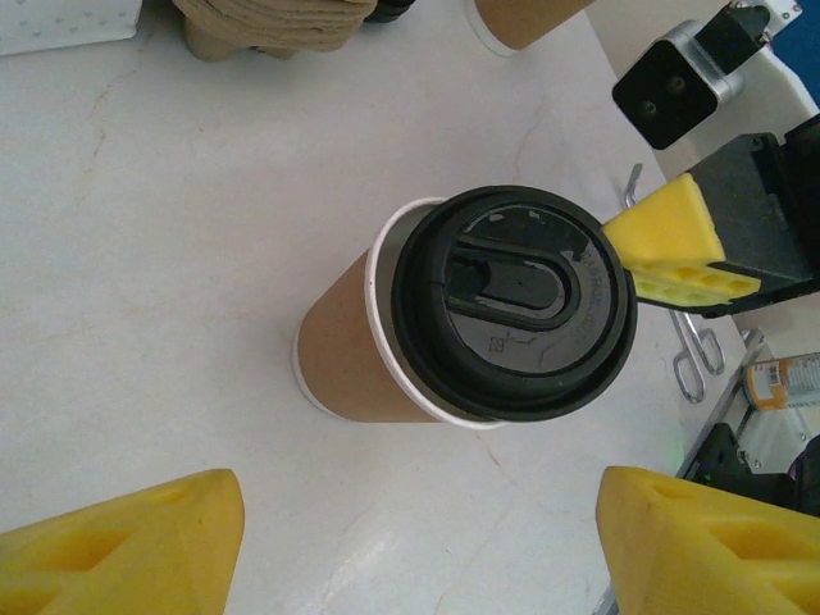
Q1. To bring the camera into contact with one of the black lid at (x=516, y=308) or the cup at (x=508, y=26), which needs less travel?
A1. the black lid

Q2. If two balls were rolled at equal speed straight from the camera, one to the black lid at (x=516, y=308) and one to the cup at (x=508, y=26), which object would be hit later, the black lid at (x=516, y=308) or the cup at (x=508, y=26)?
A2. the cup

